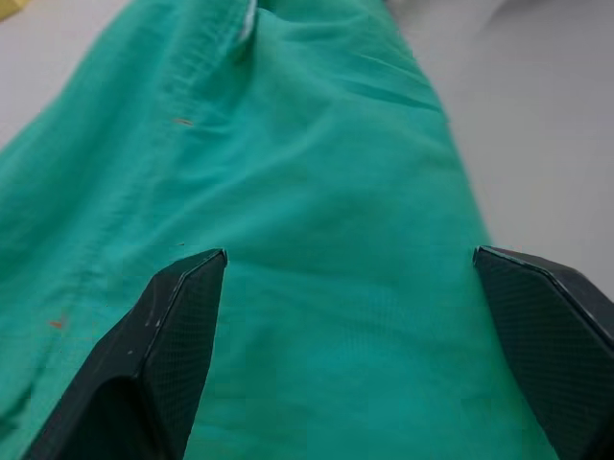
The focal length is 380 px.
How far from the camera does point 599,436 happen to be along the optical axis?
6.2cm

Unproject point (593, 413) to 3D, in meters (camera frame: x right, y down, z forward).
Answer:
(0.047, 0.030, 0.061)

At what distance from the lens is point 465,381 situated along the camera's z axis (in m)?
0.089

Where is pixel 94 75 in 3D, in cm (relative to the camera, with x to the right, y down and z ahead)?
(-10.3, -7.4, 18.1)

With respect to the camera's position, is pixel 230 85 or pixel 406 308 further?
pixel 230 85

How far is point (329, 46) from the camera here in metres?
0.163

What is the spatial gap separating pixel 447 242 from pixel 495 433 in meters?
0.047

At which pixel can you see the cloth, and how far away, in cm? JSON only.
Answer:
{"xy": [317, 191], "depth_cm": 11.8}

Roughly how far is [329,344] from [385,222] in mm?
38

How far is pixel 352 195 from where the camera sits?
115 mm

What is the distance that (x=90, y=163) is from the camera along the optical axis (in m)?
0.165

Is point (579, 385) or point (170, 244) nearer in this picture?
point (579, 385)

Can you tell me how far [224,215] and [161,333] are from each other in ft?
0.232

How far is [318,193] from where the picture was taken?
11.8 centimetres

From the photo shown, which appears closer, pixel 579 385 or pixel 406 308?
pixel 579 385

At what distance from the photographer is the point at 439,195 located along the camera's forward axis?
0.370 feet

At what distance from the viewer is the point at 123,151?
16.5cm

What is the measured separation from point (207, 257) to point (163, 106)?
0.362ft
